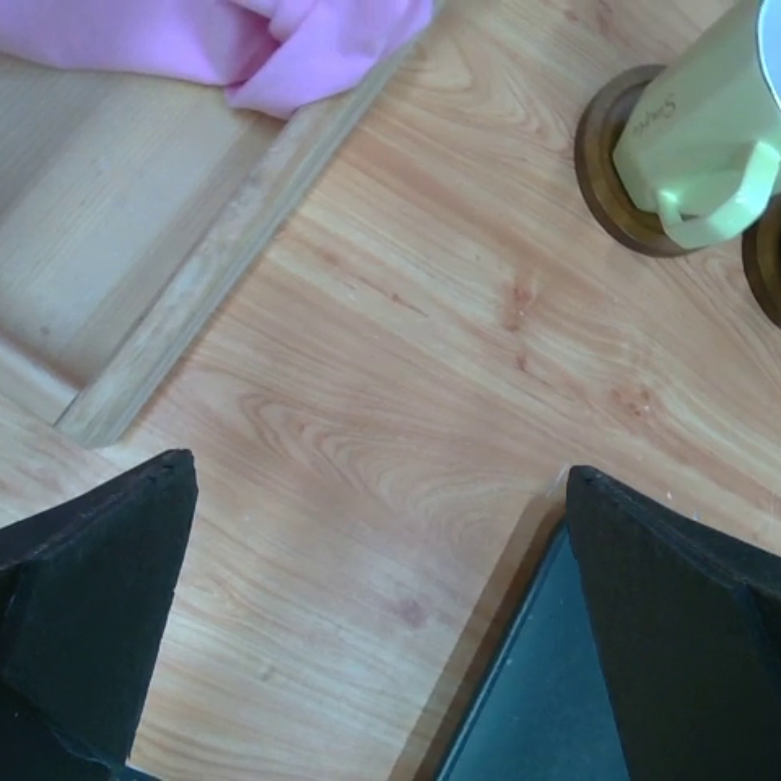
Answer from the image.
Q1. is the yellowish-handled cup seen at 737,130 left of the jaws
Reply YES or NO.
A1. NO

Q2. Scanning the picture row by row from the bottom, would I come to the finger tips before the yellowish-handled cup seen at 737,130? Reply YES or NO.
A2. YES

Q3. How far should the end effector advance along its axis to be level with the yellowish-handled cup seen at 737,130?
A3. 0.172 meters

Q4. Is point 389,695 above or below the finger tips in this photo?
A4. below

